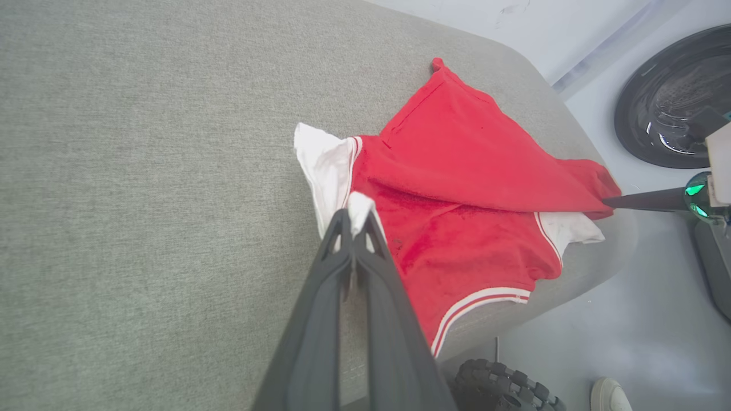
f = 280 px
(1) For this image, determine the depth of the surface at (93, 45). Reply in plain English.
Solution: I'd estimate 213 mm.
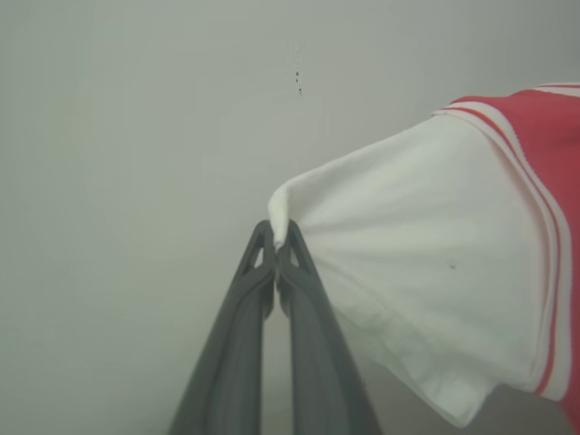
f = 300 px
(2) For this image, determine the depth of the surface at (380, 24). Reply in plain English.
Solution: I'd estimate 487 mm.
